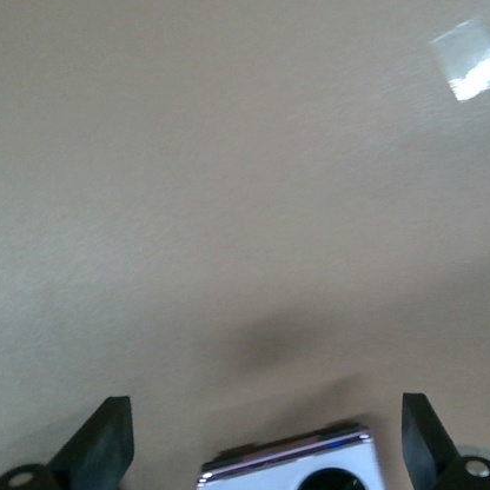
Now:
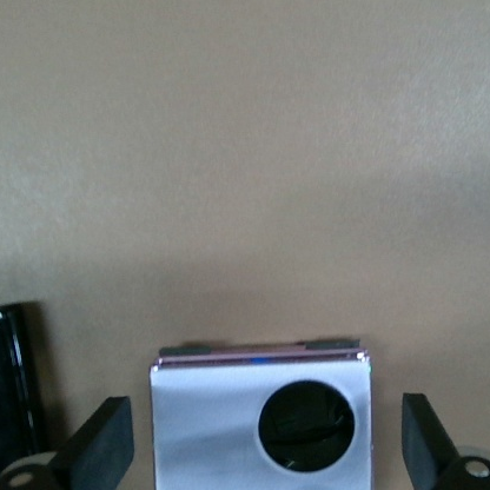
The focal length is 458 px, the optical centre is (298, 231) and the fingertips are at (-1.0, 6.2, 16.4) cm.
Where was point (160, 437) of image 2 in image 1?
out of view
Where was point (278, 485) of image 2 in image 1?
out of view
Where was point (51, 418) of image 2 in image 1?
out of view
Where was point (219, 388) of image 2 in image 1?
out of view
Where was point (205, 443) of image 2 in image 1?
out of view
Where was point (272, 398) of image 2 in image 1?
[299, 489]
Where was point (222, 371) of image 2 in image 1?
[254, 476]
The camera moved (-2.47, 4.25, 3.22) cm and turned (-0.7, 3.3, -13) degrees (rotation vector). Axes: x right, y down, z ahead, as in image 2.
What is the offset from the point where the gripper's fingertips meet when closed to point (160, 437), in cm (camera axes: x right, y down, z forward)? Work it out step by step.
Match in image 1: out of view, so can't triangulate
Depth: about 14.9 cm
Right of the camera = (x - centre x) * depth / focal length = (160 - 298) * 14.9 / 458 = -4.5 cm
Down from the camera = (y - centre y) * depth / focal length = (437 - 231) * 14.9 / 458 = 6.7 cm
Offset = (right, down, depth) - fingertips = (-4.5, 6.7, 14.9) - (-1.0, 6.2, 16.4) = (-3.5, 0.5, -1.5) cm
If I closed now, would that point be between the fingertips? maybe
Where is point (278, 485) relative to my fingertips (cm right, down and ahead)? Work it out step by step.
Match in image 1: out of view, so can't triangulate
Depth: about 15.2 cm
Right of the camera = (x - centre x) * depth / focal length = (278 - 298) * 15.2 / 458 = -0.7 cm
Down from the camera = (y - centre y) * depth / focal length = (485 - 231) * 15.2 / 458 = 8.4 cm
Offset = (right, down, depth) - fingertips = (-0.7, 8.4, 15.2) - (-1.0, 6.2, 16.4) = (0.3, 2.2, -1.2) cm
If I closed now, would that point be between the fingertips? no
